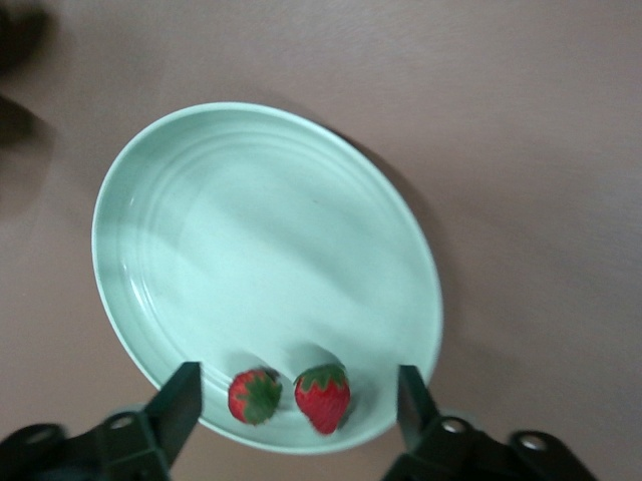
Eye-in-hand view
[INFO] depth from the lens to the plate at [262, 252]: 22 centimeters
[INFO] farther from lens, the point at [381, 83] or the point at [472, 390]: The point at [472, 390]
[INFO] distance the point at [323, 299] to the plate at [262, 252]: 4 centimeters
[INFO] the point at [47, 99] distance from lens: 24 centimeters
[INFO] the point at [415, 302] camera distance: 19 centimeters
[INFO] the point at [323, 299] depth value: 22 centimeters
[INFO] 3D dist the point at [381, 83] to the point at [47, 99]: 20 centimeters
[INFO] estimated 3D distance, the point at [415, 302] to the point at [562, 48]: 12 centimeters
